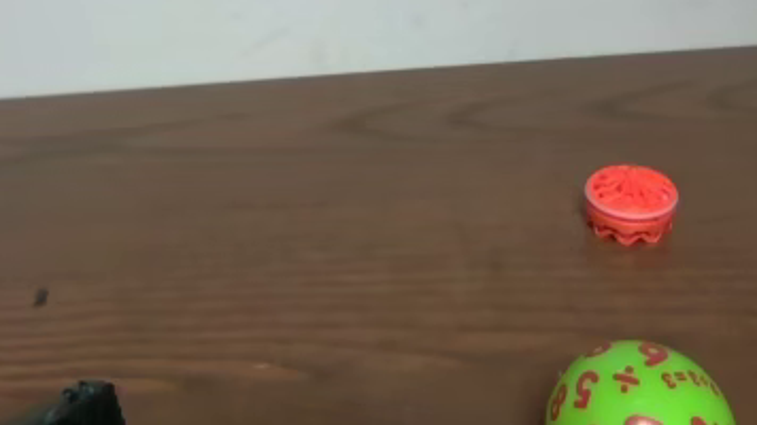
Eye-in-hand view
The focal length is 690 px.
Query: Do you know how wide the orange disc @ [630, 192] is, in cm?
Result: 5.0 cm.
Query: So which is further, the green ball @ [638, 411] or the orange disc @ [630, 192]?
Result: The orange disc.
Query: Can you measure the green ball @ [638, 411] to the orange disc @ [630, 192], in cm?
Result: 19.1 cm.
